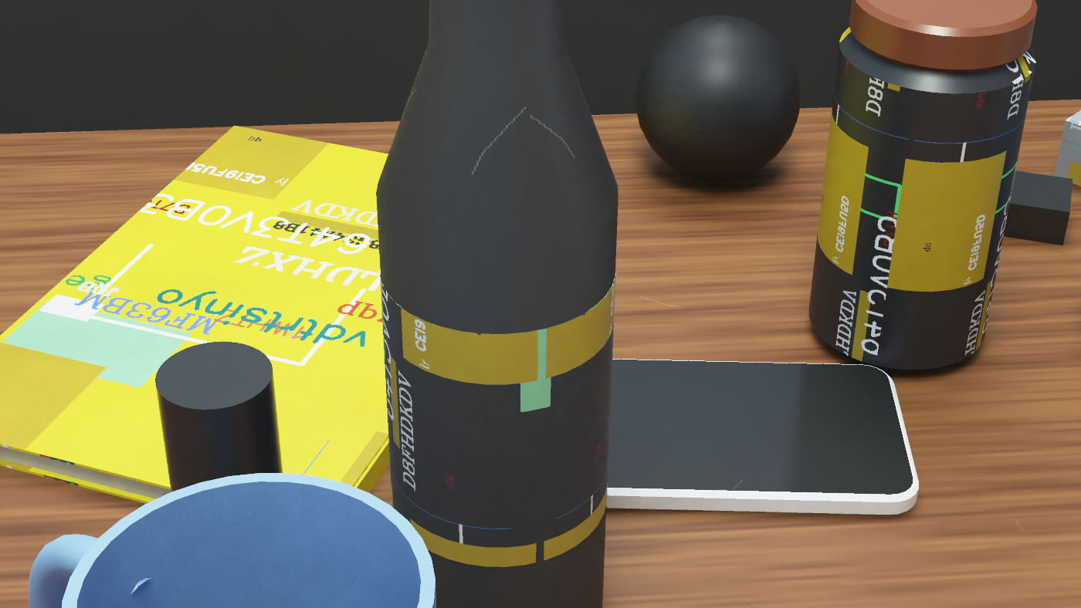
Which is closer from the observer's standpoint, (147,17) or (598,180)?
(598,180)

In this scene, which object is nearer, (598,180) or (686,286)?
(598,180)

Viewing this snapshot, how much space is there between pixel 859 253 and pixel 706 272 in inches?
3.54

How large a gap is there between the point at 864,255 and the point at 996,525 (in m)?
0.100

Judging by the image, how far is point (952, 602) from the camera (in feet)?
1.627

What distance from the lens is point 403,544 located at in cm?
36.2

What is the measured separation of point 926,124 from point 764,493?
0.126 meters

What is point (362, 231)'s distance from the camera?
65.0 cm

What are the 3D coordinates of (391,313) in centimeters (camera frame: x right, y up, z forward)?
(-3.7, -0.2, 42.3)

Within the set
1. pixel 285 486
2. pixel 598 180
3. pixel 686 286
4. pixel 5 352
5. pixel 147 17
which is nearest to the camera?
pixel 285 486

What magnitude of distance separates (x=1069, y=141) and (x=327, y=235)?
306 mm

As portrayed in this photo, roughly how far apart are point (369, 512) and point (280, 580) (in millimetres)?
36

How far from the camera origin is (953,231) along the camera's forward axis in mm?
553

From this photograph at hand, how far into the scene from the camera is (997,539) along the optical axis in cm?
51.9

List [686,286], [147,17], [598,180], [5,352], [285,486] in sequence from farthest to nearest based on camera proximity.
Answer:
[147,17] > [686,286] > [5,352] > [598,180] > [285,486]

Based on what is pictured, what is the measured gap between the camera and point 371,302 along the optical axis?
0.610 m

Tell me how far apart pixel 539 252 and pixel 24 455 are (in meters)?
0.228

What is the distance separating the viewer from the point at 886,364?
58.4 cm

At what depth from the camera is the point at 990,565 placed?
1.672ft

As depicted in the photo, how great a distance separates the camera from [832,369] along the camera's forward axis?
579mm

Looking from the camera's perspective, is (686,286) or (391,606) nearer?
(391,606)

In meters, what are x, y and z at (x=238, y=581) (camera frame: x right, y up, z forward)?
(-0.070, -0.064, 0.390)

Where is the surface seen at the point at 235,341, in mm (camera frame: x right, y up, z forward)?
(-106, -13, 588)
